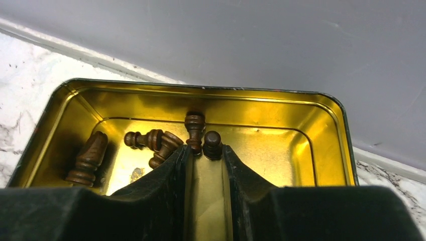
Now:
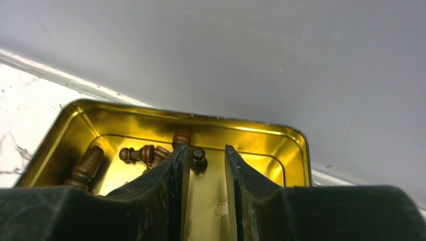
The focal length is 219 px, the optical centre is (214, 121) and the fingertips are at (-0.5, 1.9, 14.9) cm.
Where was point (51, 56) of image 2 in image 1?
[62, 27]
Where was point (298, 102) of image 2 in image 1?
[347, 66]
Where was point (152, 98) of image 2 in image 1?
[172, 69]
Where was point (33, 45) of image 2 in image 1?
[42, 14]
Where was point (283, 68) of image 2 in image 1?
[334, 20]
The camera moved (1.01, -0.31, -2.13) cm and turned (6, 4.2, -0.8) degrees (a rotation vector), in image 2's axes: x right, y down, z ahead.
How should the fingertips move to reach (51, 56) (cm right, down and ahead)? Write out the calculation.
Same point in image 1: (62, 27)
Lens distortion: small
Without the rotation = (62, 27) rotated by (-6, -4.2, 0.8) degrees = (45, 47)
Shift in y = 47 - 56 = -9 px, too small to triangulate
Estimated depth: about 23.2 cm
Right of the camera: about -17.5 cm
Down from the camera: about -7.0 cm
From the fingertips = (right, down, depth) - fingertips = (-17.5, -7.0, 23.2) - (-0.5, 1.9, 14.9) = (-17.0, -8.9, 8.3) cm
Between the fingers? no
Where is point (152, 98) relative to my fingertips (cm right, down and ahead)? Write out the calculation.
Same point in image 1: (172, 69)
Lens distortion: small
Without the rotation = (172, 69) rotated by (-6, -4.2, 0.8) degrees = (157, 91)
Shift in y = 91 - 98 = -7 px, too small to triangulate
Estimated depth: about 21.8 cm
Right of the camera = (x - centre x) * depth / focal length = (152 - 214) * 21.8 / 219 = -6.2 cm
Down from the camera = (y - centre y) * depth / focal length = (98 - 121) * 21.8 / 219 = -2.3 cm
From the fingertips = (right, down, depth) - fingertips = (-6.2, -2.3, 21.8) - (-0.5, 1.9, 14.9) = (-5.7, -4.2, 6.9) cm
Between the fingers? no
